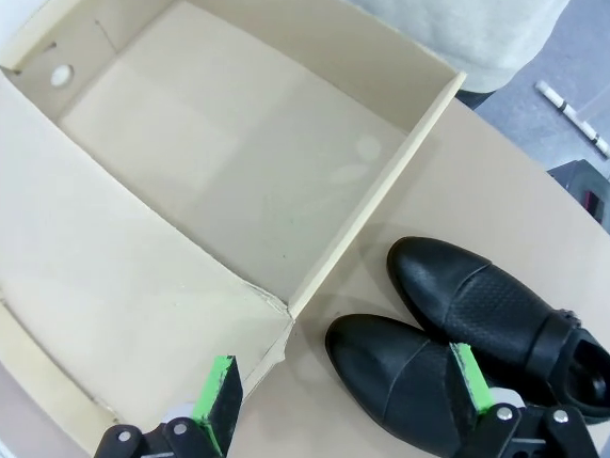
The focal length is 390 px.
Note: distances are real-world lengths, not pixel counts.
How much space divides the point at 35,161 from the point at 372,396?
1.005 feet

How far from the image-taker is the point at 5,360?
0.266m

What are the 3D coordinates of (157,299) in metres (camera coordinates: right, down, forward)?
(-0.088, 0.041, 0.217)

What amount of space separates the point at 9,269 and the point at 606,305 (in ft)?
1.879

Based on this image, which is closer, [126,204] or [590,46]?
[126,204]

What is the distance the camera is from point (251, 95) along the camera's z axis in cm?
34.8

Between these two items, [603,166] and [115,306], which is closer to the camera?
[115,306]

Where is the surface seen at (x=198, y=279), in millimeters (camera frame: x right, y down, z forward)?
(-58, 27, 207)

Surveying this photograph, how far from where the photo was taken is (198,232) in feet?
1.054

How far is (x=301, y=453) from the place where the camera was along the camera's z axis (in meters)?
0.282

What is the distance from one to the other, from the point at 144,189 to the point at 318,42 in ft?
0.664

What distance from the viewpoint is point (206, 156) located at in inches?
13.20

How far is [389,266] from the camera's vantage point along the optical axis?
0.999ft

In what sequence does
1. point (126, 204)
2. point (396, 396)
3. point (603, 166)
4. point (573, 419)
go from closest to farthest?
1. point (573, 419)
2. point (126, 204)
3. point (396, 396)
4. point (603, 166)

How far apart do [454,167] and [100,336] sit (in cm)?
32.3

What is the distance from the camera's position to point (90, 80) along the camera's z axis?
0.344 metres

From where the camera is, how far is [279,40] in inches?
13.55

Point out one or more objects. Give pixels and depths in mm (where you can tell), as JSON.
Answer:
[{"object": "shoes", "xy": [472, 340]}, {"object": "box", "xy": [228, 173], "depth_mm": 332}]
